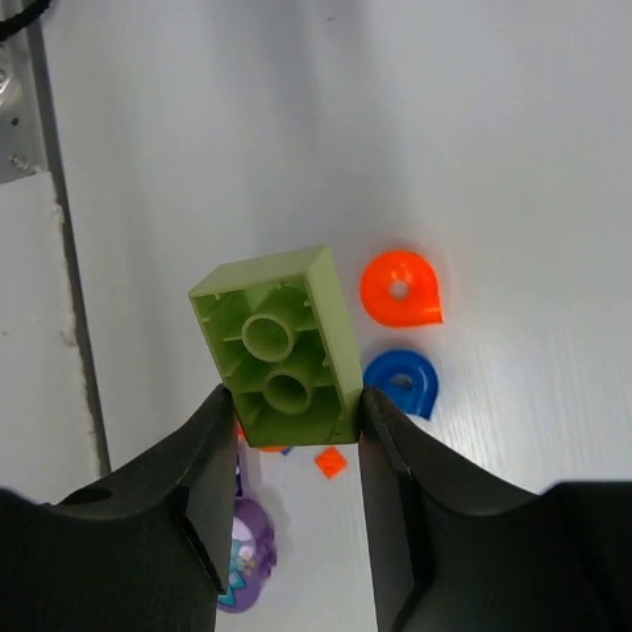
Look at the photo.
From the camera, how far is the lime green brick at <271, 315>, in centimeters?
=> 12.1 centimeters
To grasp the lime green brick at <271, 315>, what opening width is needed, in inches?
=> 1.4 inches
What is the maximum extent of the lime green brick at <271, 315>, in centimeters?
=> 5.1 centimeters
